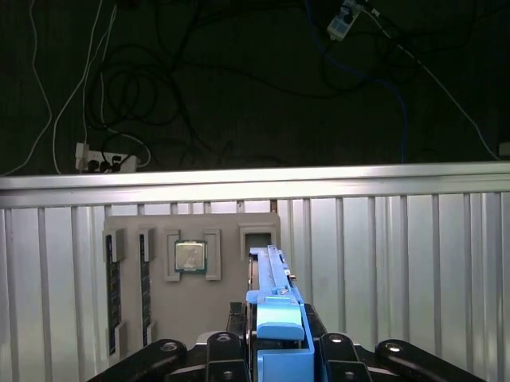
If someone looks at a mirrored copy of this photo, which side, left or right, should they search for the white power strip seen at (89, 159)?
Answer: Right
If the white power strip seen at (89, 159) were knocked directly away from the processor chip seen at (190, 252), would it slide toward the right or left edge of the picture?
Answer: Left
